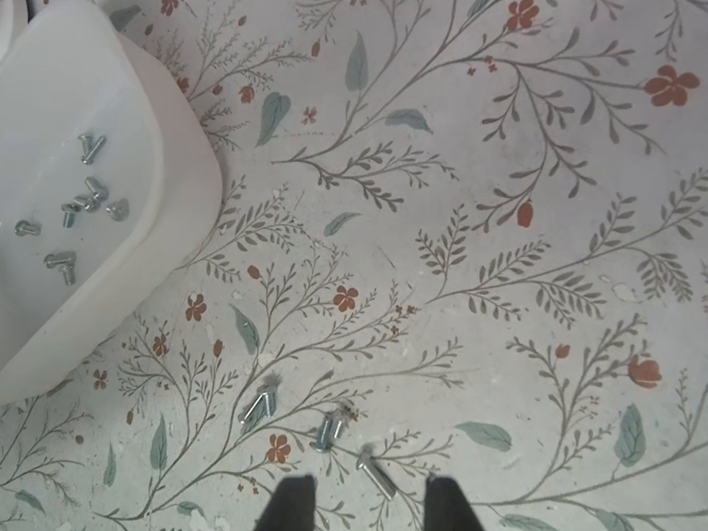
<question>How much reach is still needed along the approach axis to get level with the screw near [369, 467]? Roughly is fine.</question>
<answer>Roughly 11 cm ahead of the tips.</answer>
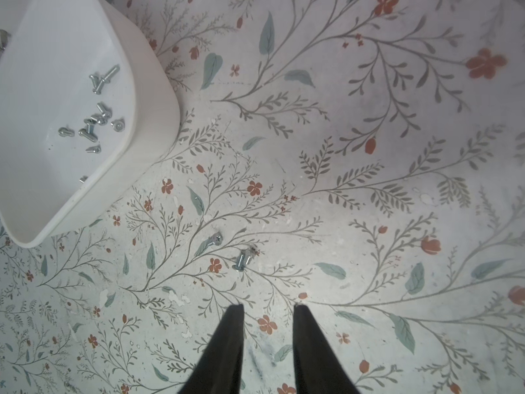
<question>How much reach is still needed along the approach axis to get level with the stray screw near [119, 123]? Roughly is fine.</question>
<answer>Roughly 20 cm ahead of the tips.</answer>
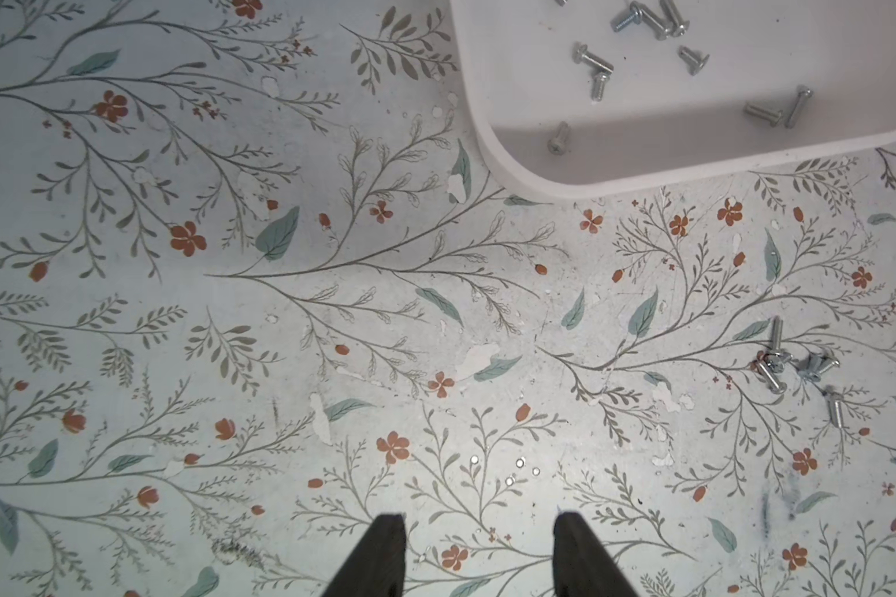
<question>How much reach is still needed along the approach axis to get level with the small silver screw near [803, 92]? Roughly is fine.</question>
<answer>Roughly 22 cm ahead of the tips.</answer>
